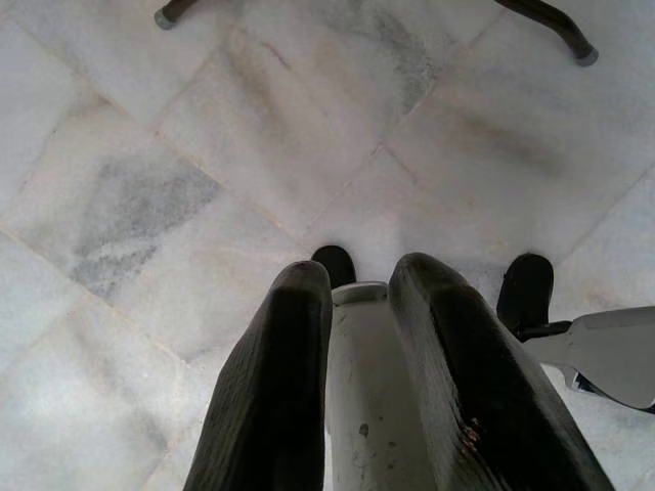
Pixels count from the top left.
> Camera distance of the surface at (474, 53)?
63 cm.
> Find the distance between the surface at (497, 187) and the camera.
63 cm.
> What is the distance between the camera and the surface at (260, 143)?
64 cm.
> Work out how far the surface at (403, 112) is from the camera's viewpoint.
63 cm.
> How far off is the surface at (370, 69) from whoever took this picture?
63 cm.
